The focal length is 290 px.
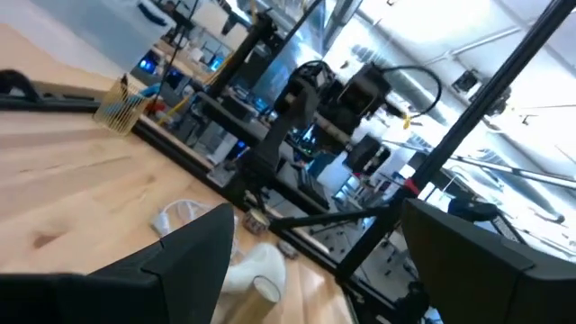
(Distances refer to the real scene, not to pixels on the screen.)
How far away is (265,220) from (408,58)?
173.01 inches

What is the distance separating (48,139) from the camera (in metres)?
0.46

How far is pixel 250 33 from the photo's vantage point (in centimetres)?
115.4

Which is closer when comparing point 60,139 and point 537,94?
point 60,139

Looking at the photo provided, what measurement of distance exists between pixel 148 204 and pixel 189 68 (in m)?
2.27

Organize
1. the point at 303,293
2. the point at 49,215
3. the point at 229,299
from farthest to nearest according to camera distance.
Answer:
the point at 303,293 > the point at 229,299 > the point at 49,215

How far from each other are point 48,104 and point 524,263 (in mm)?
691

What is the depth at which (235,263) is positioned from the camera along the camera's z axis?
0.52m

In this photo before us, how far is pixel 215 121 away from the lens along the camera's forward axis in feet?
3.82

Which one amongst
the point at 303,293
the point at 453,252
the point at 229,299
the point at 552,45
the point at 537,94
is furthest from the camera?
the point at 537,94

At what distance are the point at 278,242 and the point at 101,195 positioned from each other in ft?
1.38

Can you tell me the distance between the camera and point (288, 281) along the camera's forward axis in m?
0.60

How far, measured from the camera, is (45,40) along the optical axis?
2.416 ft

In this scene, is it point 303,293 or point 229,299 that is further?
point 303,293

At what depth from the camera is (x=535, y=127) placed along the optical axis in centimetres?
390.9

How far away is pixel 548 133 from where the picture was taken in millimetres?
3894

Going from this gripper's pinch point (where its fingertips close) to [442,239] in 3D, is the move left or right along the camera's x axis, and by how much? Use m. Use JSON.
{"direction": "right", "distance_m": 0.032}

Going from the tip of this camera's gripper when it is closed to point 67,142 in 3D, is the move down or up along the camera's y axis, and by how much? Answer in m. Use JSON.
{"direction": "up", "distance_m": 0.057}

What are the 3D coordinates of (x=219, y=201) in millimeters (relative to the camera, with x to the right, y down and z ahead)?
(-175, 89, 714)

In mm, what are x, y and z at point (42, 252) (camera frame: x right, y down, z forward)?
(-253, 89, 294)

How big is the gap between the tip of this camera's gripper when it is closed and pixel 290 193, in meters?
1.14

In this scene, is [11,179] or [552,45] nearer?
[11,179]

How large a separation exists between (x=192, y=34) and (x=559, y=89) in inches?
156.73

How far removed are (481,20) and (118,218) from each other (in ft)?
13.14

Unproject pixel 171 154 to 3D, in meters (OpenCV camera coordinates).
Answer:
(-0.302, -0.026, 0.738)

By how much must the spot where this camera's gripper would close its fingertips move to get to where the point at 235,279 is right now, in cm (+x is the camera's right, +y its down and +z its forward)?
(-8.6, 14.0, 29.2)

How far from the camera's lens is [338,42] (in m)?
4.18
